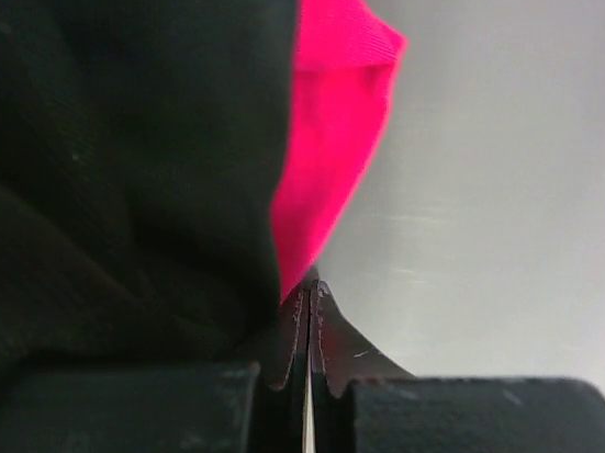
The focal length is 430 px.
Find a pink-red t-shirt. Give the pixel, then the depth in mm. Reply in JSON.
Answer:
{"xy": [334, 137], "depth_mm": 130}

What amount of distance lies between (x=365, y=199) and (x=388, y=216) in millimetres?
11

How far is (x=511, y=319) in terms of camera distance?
0.545 ft

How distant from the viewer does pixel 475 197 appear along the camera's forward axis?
14.4cm

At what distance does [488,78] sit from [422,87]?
0.021 m

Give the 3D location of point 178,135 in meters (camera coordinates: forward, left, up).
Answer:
(0.123, 0.035, 0.026)

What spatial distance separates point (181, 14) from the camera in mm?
111

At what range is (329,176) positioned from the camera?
133 mm

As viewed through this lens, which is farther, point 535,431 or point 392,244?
point 392,244

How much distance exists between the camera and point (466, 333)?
166mm

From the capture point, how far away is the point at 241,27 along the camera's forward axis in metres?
0.114

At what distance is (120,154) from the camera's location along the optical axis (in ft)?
0.392

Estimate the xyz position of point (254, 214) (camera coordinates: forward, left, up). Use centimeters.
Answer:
(13.2, 1.5, 0.4)

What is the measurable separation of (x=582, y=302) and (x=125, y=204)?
0.171m

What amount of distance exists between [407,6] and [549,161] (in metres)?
0.070

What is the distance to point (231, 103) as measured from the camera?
12.2cm

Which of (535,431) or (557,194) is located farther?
(557,194)
